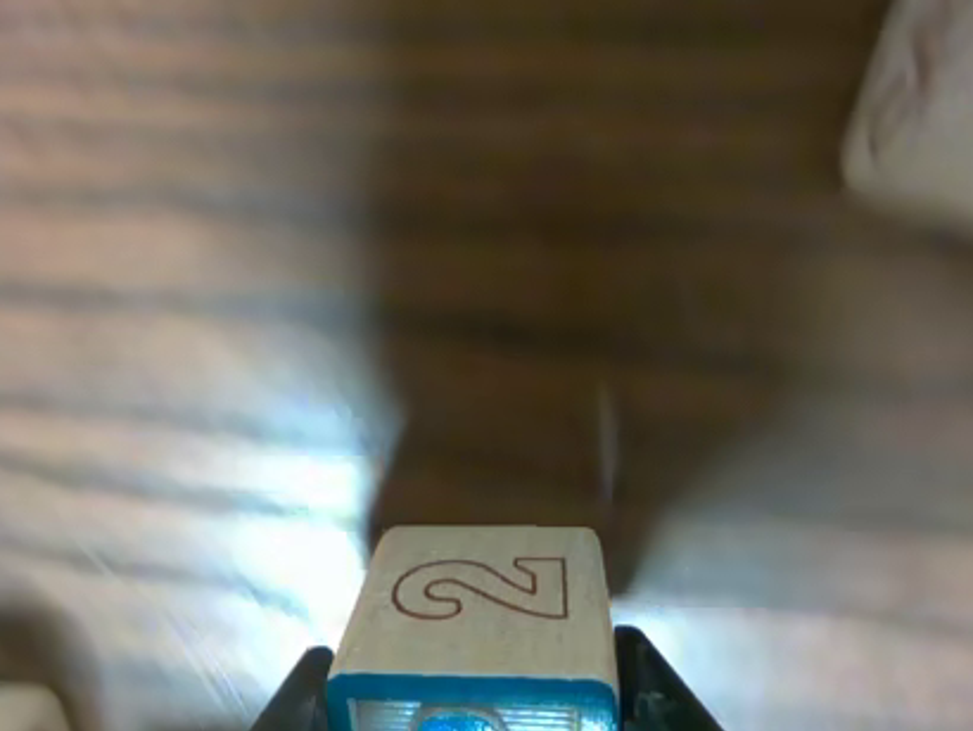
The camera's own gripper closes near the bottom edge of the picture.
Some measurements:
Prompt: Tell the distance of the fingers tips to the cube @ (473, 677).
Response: approx 2.2 centimeters

